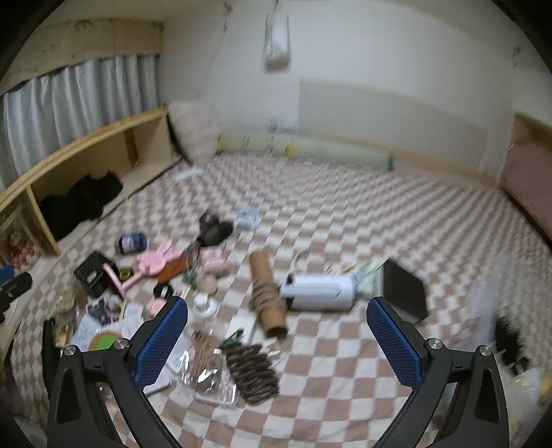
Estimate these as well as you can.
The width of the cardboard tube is 2.3 in.
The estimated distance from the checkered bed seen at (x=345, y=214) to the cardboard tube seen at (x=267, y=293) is 15.4 in.
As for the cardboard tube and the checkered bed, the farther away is the checkered bed.
